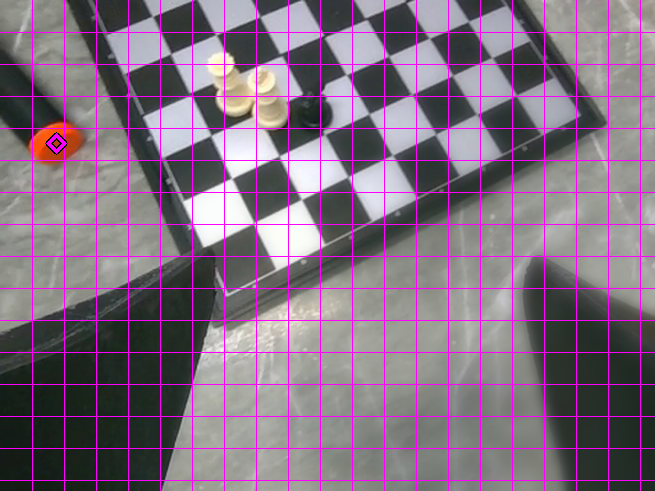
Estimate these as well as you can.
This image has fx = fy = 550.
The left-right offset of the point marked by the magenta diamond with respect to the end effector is 0.225 m left.
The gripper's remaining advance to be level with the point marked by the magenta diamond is 0.180 m.
